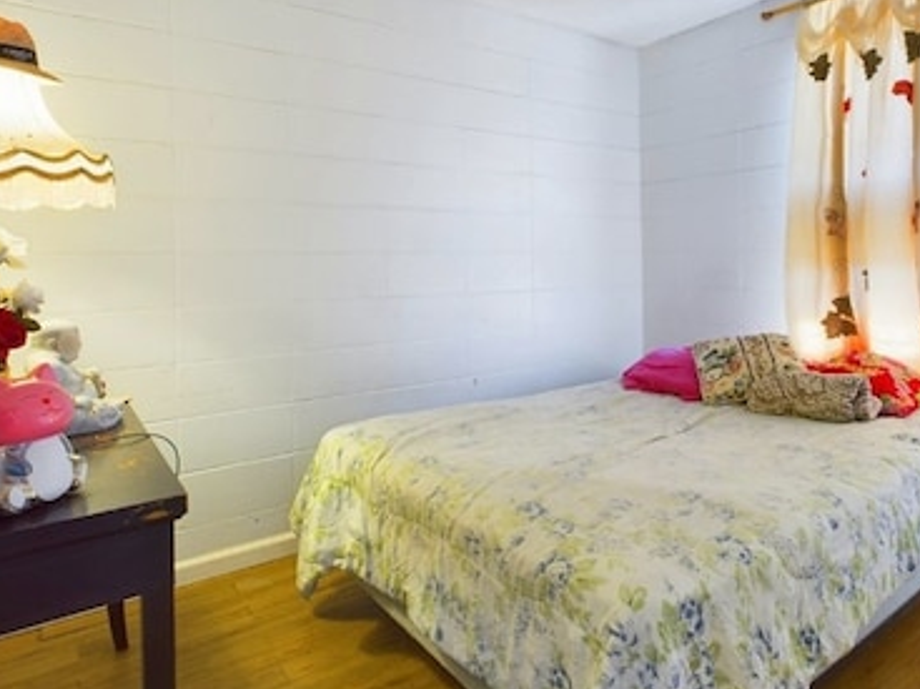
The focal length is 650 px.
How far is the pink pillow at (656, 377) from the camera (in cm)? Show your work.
Endpoints: (620, 377), (698, 377)
Physical size ≈ 32.4 cm
Size in pixels = 698 − 620 = 78 px
Depth = focal length × physical size / size in pixels = 650 × 32.4 / 78 = 270.0 cm
